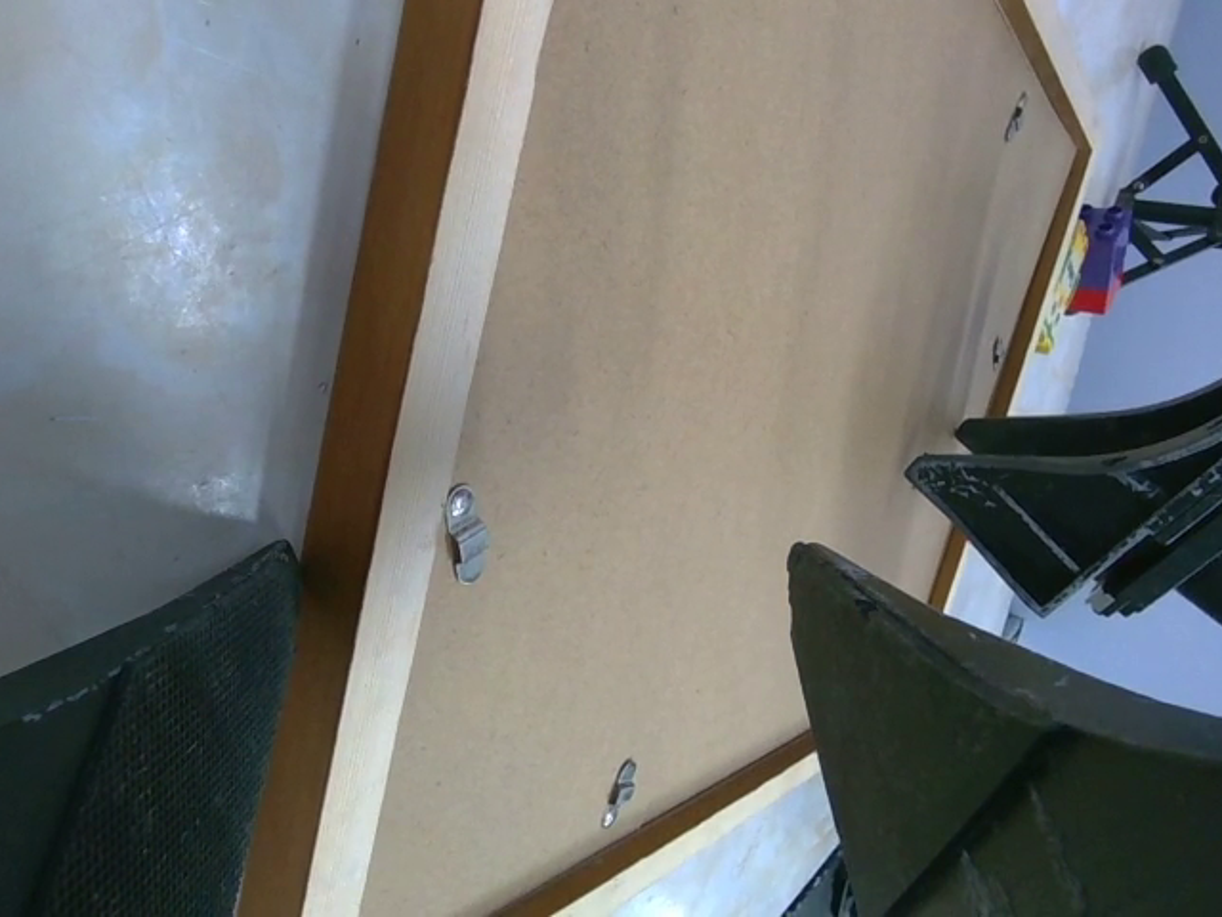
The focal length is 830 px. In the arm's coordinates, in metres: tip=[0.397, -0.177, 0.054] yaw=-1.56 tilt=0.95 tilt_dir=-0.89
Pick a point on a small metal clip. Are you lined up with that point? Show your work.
Small metal clip: at (468, 530)
Where the gripper would land if it went straight down: (445, 523)
Gap right in the image ≈ 0.007 m
Gap up in the image ≈ -0.004 m
Image right, in the arm's axes = (cos(yaw), sin(yaw)) = (cos(-1.56), sin(-1.56)) = (0.011, -1.000)
Image up, in the arm's axes = (-sin(yaw), cos(yaw)) = (1.000, 0.011)
Move = gap right × image right + gap up × image up = 0.007 × (0.011, -1.000) + (-0.004) × (1.000, 0.011) = (-0.004, -0.007) m
Goal = tip + move = (0.397, -0.177) + (-0.004, -0.007) = (0.393, -0.184) m
Distance to move = √((-0.004)² + (-0.007)²) = 0.008 m
Lined up (within 0.02 m)? 0.008 < 0.02, so yes
